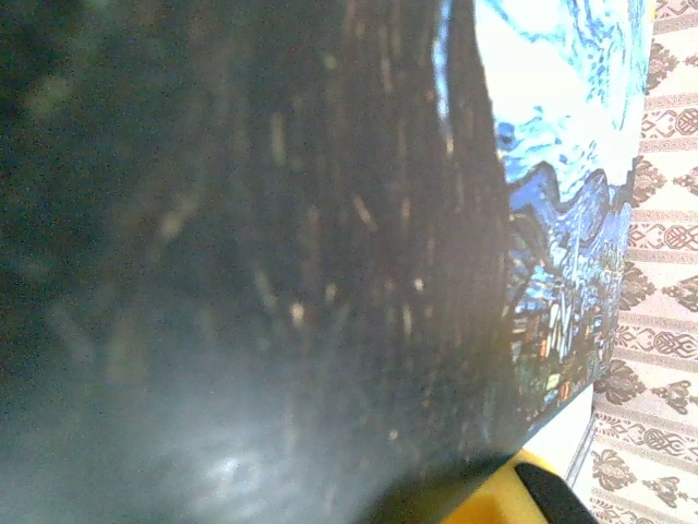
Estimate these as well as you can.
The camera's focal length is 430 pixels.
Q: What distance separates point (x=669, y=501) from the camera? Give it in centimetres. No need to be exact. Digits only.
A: 58
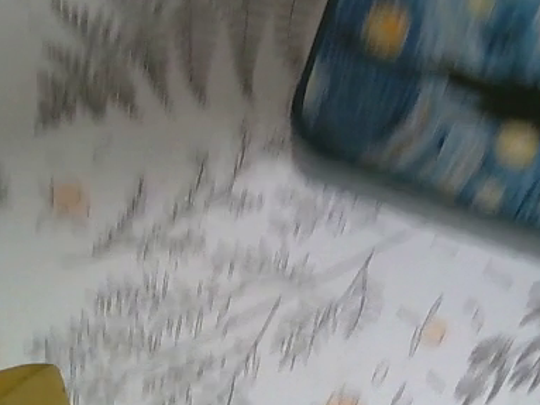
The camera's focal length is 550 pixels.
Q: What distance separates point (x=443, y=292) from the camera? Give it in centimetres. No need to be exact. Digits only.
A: 21
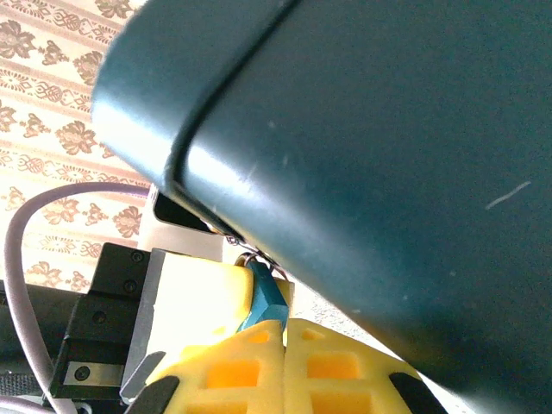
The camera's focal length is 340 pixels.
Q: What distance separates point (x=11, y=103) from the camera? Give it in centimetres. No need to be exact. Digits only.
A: 61
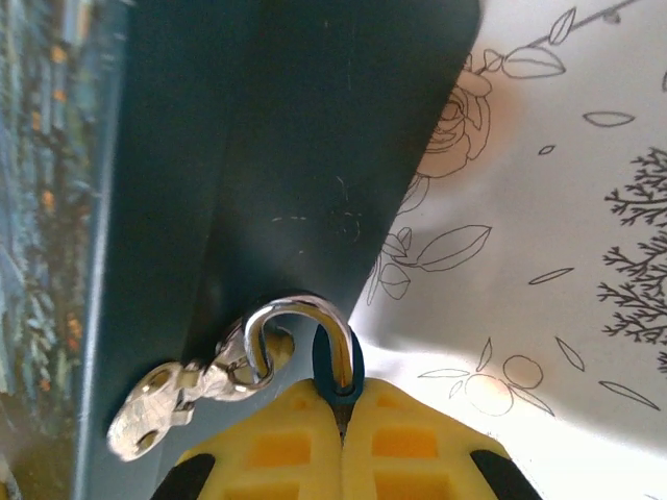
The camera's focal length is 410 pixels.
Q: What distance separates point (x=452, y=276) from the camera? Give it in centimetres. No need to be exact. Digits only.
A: 10
